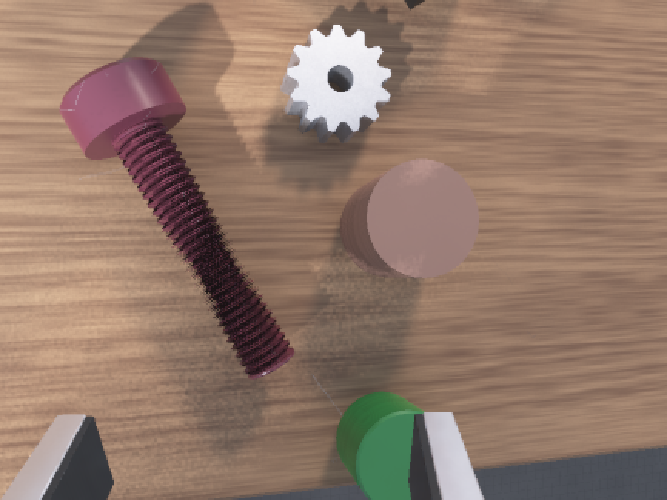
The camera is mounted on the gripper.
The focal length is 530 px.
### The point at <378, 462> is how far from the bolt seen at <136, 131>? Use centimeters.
About 14.0 cm

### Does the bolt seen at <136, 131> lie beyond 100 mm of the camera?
Yes

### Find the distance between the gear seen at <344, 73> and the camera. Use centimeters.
About 20.8 cm

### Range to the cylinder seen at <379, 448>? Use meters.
About 0.184 m

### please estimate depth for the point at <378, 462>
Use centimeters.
About 18.3 cm

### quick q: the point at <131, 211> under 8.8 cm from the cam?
No

